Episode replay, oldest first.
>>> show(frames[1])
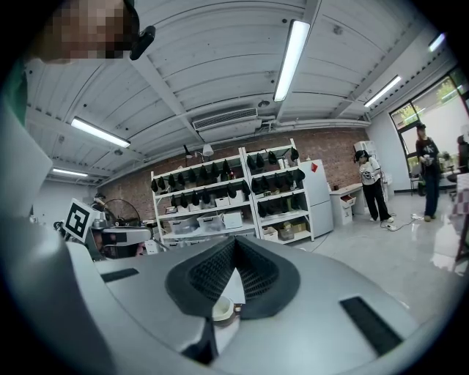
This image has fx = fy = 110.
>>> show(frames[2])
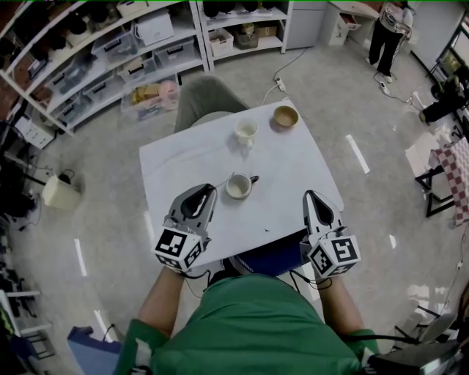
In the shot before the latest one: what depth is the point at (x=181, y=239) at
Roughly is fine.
7 ft

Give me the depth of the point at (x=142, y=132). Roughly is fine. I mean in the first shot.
7 ft

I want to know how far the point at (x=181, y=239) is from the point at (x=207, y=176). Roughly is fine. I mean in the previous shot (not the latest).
5 ft

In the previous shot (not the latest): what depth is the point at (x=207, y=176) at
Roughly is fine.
7 ft

